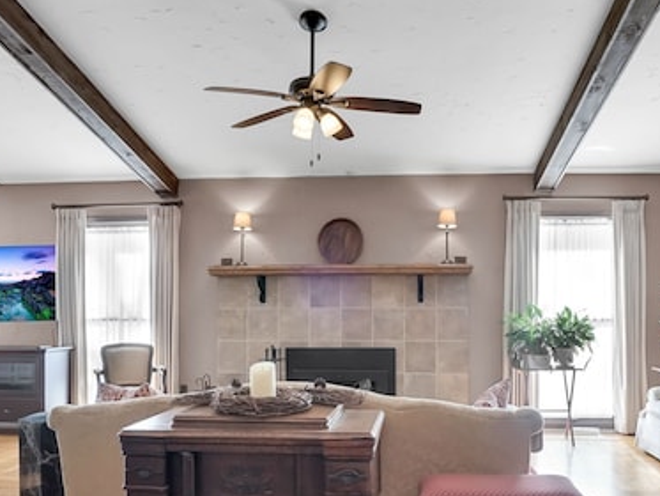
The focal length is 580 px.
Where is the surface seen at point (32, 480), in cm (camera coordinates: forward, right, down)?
(283, -142, 112)

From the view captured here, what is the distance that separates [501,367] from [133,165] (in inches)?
152

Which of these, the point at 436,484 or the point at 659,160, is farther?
the point at 659,160

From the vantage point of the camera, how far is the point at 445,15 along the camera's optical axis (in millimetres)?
3564

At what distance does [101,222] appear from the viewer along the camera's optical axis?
624cm

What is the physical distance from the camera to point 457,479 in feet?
7.16

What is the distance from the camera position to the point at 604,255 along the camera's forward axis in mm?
5527

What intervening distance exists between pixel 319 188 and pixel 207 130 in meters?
1.27

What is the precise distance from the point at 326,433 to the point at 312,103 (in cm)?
188

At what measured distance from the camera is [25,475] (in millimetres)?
2832

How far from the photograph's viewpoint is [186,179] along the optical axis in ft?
20.2

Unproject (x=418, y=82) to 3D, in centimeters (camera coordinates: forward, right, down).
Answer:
(426, 65, -117)

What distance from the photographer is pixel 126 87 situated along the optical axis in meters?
4.60

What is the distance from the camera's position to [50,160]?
19.1 feet

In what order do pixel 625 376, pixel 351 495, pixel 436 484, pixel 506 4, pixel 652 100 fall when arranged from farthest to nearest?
pixel 625 376
pixel 652 100
pixel 506 4
pixel 436 484
pixel 351 495

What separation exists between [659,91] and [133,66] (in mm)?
3736

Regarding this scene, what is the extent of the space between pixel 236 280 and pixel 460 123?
8.57ft

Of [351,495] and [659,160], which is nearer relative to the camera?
[351,495]

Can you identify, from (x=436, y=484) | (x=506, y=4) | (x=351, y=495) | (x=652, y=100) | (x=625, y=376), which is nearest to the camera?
(x=351, y=495)

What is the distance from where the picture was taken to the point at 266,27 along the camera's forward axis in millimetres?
3752

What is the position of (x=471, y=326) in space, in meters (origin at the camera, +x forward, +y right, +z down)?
(5.56, 1.39, 0.77)

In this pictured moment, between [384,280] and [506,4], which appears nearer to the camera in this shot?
[506,4]

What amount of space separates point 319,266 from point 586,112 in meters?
2.65
